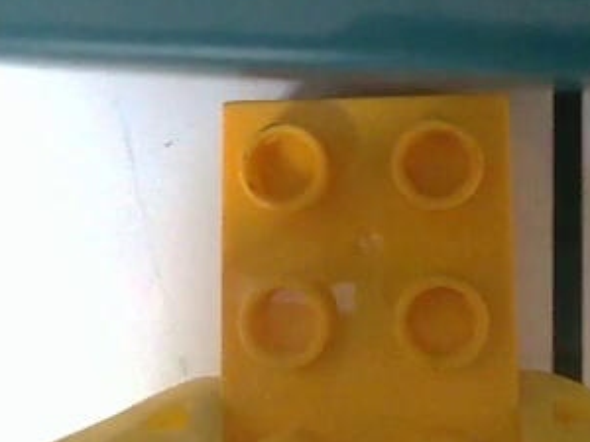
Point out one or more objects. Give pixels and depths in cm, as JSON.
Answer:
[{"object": "teal bin", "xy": [353, 14], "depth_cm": 4.1}, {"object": "yellow-orange brick", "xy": [366, 311], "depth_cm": 7.9}, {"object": "white worktop", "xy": [18, 252], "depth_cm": 11.4}]

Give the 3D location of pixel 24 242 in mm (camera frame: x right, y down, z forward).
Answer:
(-38, 3, 114)

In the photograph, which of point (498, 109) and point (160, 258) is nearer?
point (498, 109)

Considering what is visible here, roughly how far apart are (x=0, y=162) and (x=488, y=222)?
73mm

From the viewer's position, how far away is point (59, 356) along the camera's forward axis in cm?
11.3

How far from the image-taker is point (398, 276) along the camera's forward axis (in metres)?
0.08

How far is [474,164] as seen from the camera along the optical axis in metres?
0.08

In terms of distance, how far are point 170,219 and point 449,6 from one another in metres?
0.07

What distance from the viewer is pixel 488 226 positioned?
0.255 feet

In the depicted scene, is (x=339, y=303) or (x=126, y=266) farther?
(x=126, y=266)

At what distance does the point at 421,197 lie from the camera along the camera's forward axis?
0.08 metres

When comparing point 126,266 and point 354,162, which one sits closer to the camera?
point 354,162

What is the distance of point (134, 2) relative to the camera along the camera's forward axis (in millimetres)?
43

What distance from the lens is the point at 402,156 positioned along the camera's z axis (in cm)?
7.8

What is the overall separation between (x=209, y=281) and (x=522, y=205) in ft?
0.14

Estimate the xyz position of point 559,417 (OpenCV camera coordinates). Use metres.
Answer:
(0.027, 0.020, 0.079)

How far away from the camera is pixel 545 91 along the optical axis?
10.1 centimetres

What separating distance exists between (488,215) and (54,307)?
0.07 meters
